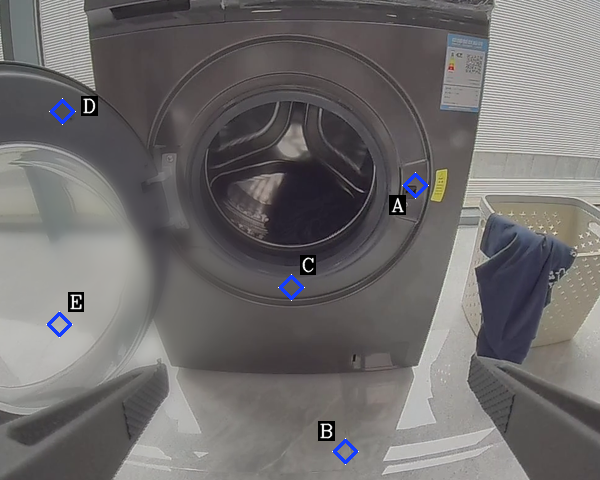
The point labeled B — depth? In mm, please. 572
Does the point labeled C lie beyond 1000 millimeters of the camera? Nope.
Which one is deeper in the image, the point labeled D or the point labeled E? point labeled E
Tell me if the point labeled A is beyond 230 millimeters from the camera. Yep.
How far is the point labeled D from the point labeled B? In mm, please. 714
